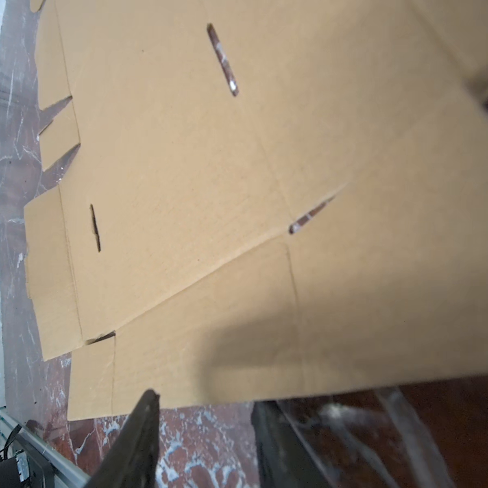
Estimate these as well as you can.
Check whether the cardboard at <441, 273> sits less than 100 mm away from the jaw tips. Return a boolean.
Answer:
True
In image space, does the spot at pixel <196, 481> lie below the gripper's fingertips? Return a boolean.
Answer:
True
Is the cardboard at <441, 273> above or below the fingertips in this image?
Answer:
Above
